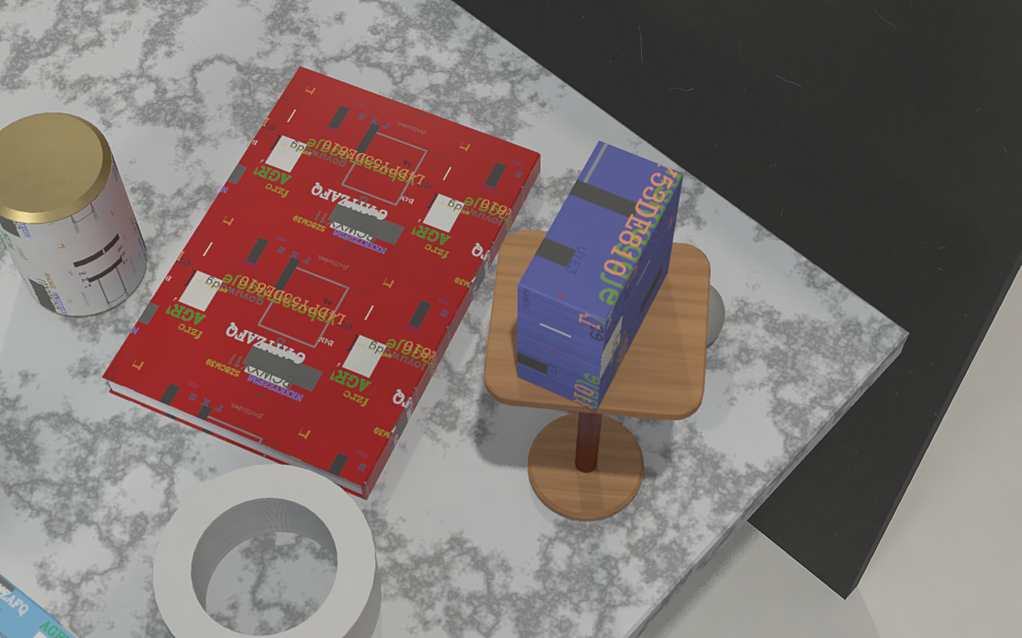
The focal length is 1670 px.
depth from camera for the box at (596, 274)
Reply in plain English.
Roughly 704 millimeters from the viewpoint.

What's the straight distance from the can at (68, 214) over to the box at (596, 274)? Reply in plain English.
roughly 340 millimeters

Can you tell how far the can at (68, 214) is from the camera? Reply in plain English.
The camera is 901 millimeters from the can at (68, 214).

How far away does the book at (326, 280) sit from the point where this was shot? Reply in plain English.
It's roughly 981 millimeters from the lens.

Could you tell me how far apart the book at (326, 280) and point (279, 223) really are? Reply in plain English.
I'd say 50 millimeters.

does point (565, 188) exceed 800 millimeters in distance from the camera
yes

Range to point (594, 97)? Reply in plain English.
Maybe 1318 millimeters.

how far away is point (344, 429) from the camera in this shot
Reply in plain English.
933 millimeters or so.

